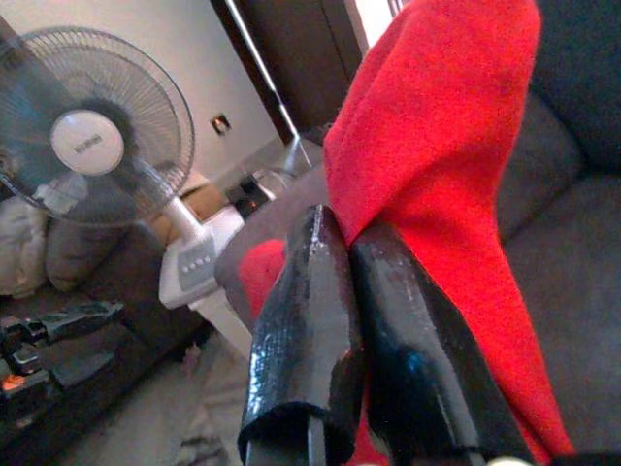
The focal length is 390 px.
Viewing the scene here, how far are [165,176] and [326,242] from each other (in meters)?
0.824

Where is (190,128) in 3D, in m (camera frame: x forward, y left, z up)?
(0.807, 0.249, 0.207)

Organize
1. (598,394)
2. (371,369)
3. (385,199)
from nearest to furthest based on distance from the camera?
(371,369)
(385,199)
(598,394)

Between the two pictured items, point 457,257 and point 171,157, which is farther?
point 171,157

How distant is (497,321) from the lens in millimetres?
93

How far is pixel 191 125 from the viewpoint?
2.639 feet

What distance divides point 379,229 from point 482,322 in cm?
3.9

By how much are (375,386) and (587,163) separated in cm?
62.6

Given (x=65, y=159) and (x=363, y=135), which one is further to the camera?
(x=65, y=159)

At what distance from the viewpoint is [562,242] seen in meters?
0.483

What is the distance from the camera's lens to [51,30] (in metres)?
0.622

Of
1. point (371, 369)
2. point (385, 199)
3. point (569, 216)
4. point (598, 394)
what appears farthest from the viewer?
point (569, 216)

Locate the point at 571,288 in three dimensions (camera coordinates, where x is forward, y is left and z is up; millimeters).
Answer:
(424, -287, -66)

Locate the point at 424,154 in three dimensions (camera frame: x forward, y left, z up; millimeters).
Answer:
(84, -25, 16)

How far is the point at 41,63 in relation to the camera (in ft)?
2.044

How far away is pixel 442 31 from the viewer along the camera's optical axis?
8.6 cm

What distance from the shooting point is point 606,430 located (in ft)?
1.013

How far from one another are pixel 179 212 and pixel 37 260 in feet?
1.708

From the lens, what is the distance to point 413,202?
89 millimetres

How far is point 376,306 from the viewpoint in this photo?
62mm

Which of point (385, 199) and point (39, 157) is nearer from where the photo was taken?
point (385, 199)

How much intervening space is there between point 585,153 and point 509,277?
0.567 metres

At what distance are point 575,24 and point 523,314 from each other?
23.05 inches
